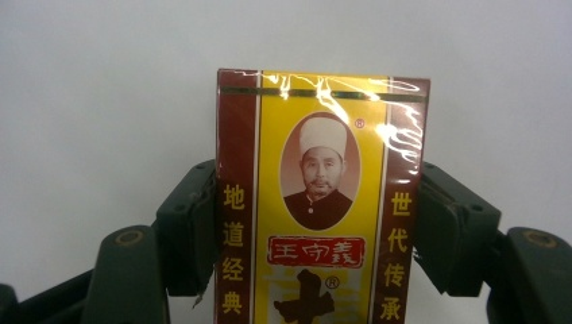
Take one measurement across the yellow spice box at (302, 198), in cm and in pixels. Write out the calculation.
True span: about 5.5 cm
Opposite edges: (217, 196), (415, 201)
Apparent span = sqrt((415 - 217)^2 + (201 - 196)^2) = 198 px
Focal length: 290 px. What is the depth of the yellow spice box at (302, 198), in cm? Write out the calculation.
Distance from the camera = focal length * true span / apparent span = 290 * 5.5 / 198 = 8.1 cm
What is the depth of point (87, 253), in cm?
13.2
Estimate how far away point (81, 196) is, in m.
0.13
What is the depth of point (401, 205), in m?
0.08
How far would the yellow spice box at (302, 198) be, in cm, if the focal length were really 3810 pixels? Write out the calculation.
Distance from the camera = focal length * true span / apparent span = 3810 * 5.5 / 198 = 105.8 cm
